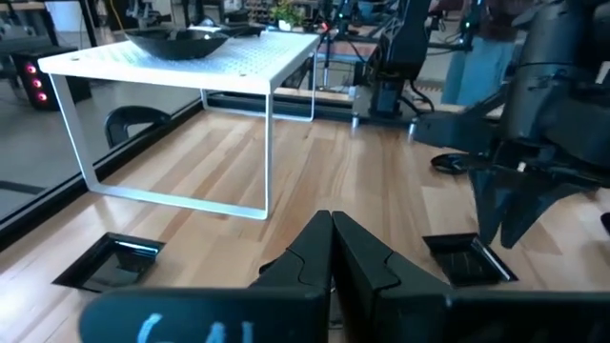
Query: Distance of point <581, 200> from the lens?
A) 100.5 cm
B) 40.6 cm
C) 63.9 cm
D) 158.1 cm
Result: B)
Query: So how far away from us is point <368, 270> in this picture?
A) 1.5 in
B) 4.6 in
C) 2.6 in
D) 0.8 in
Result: C)
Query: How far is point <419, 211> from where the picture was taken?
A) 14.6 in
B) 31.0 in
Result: A)
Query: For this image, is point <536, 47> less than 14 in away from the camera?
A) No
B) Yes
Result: B)
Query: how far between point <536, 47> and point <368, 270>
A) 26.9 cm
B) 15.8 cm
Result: A)
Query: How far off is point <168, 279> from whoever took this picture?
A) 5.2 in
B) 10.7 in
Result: B)
